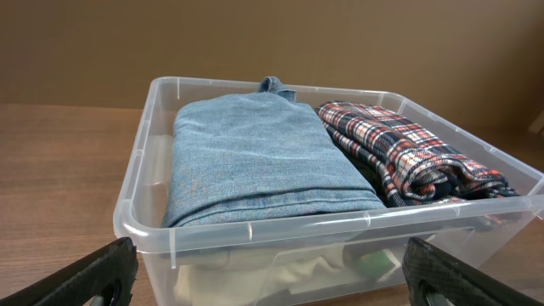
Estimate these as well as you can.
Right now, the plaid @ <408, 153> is 20.7cm from the gripper tips.
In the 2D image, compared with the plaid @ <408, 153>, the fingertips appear lower.
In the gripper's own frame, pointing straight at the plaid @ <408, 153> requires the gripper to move down.
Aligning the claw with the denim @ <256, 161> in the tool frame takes 1.4cm left and 4.0cm down.
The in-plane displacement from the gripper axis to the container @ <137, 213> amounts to 7.8cm left and 3.0cm down.
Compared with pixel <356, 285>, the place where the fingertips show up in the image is higher.
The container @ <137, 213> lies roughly 10.2cm from the fingertips.
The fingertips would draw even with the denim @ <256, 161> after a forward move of 14.3cm.
